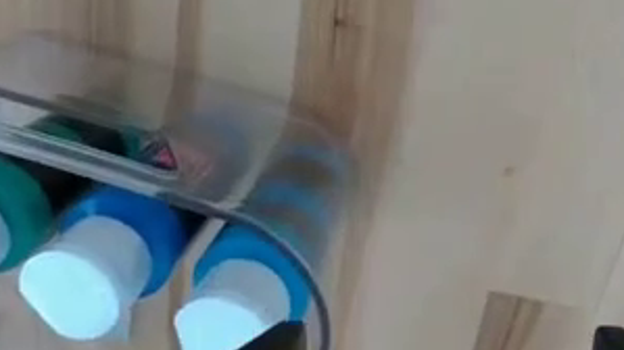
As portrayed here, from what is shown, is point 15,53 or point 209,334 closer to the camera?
point 209,334

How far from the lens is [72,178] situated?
0.220 metres

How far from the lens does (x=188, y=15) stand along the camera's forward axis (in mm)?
251

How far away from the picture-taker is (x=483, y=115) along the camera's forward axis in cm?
24.1

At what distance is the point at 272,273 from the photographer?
0.185m

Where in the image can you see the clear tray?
[282, 276]

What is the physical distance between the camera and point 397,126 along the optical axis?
0.249 metres

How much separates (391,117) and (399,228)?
45 mm

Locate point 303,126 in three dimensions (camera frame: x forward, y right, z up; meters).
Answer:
(0.256, -0.002, 0.018)

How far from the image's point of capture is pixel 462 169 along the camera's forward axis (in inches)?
9.86

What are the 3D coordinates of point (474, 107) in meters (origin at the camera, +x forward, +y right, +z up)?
(0.241, 0.059, 0.024)

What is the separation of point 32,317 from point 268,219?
0.179 m

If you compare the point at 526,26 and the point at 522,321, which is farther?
the point at 522,321

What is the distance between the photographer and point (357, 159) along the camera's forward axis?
25.8 centimetres

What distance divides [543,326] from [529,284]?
2.1 centimetres

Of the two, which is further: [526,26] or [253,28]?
[253,28]

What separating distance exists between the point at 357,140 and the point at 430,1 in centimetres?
5.7

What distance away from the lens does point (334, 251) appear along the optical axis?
27.5 cm
